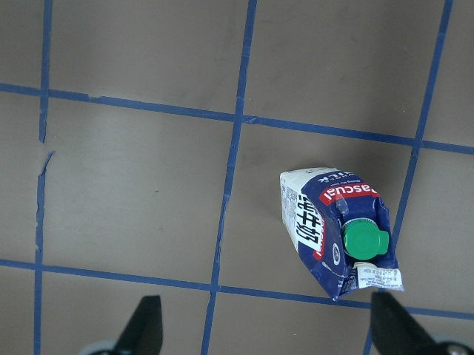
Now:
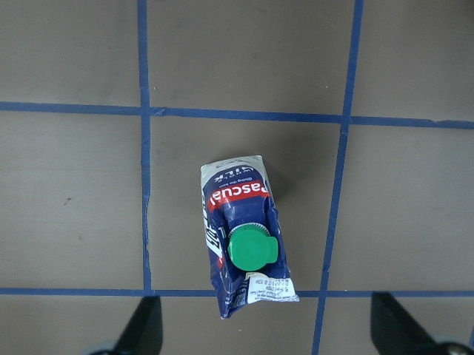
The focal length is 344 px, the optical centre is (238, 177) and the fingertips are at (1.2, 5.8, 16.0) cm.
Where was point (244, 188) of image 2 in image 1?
[355, 188]
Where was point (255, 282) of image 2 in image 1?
[363, 271]
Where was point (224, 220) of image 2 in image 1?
[339, 214]
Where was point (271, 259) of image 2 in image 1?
[382, 250]
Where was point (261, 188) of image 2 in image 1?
[371, 189]
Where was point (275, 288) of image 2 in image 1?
[384, 277]
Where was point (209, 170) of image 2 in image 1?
[299, 175]
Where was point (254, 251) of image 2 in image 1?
[366, 242]
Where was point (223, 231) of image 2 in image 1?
[340, 222]
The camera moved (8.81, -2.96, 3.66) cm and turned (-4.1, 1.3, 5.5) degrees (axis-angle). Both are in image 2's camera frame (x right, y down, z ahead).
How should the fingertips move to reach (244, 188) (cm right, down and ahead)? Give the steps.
Same point in image 1: (355, 188)
Lens distortion: small
Without the rotation = (355, 188) rotated by (4.1, -1.3, -5.5) degrees = (346, 153)
Disparity in x = 346 - 244 = 102 px
Pixels from centre = 346 - 238 = 108 px
Depth = (focal length * move right - pixels from centre * move ahead) / disparity = (344 * 8.81 - 108 * 3.66) / 102 = (3030.64 - 395.28) / 102 = 2635.36 / 102 = 25.8 cm
Right of the camera = (x - centre x) * depth / focal length = (244 - 238) * 25.8 / 344 = 0.5 cm
Down from the camera = (y - centre y) * depth / focal length = (188 - 177) * 25.8 / 344 = 0.8 cm
Offset = (right, down, depth) - fingertips = (0.5, 0.8, 25.8) - (1.2, 5.8, 16.0) = (-0.7, -5.0, 9.8) cm
Between the fingers? no
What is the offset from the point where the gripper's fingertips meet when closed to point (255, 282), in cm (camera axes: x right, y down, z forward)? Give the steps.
Same point in image 1: (363, 271)
Lens distortion: small
Without the rotation = (363, 271) rotated by (4.1, -1.3, -5.5) degrees = (359, 233)
Disparity in x = 359 - 255 = 104 px
Pixels from centre = 359 - 238 = 121 px
Depth = (focal length * move right - pixels from centre * move ahead) / disparity = (344 * 8.81 - 121 * 3.66) / 104 = (3030.64 - 442.86) / 104 = 2587.78 / 104 = 24.9 cm
Right of the camera = (x - centre x) * depth / focal length = (255 - 238) * 24.9 / 344 = 1.2 cm
Down from the camera = (y - centre y) * depth / focal length = (282 - 177) * 24.9 / 344 = 7.6 cm
Offset = (right, down, depth) - fingertips = (1.2, 7.6, 24.9) - (1.2, 5.8, 16.0) = (0.0, 1.8, 8.9) cm
Between the fingers? no
